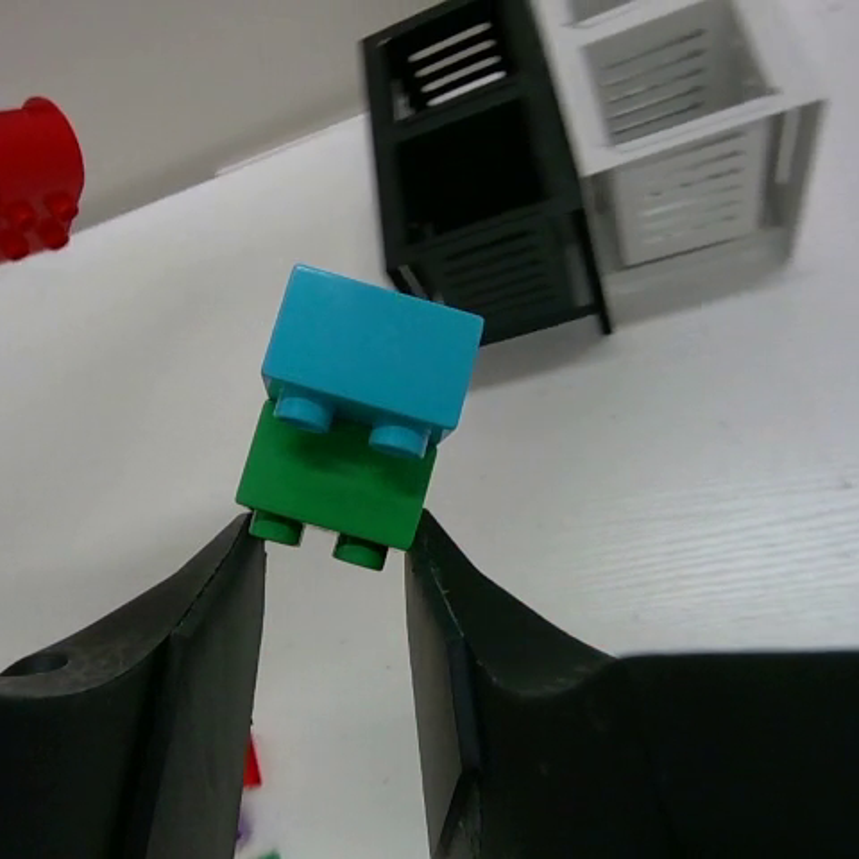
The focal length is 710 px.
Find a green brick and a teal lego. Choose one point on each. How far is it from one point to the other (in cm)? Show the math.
Green brick: at (324, 482), depth ≈ 12.4 cm
Teal lego: at (364, 353), depth ≈ 11.2 cm
Difference across the image ≈ 2.2 cm
Depth difference = 12.4 - 11.2 = 1.2 cm
Distance = √(difference across the image² + depth difference²) = √(2.2² + 1.2²) = 2.5 cm
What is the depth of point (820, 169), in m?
0.433
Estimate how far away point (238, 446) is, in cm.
54.0
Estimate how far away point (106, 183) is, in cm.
70.3
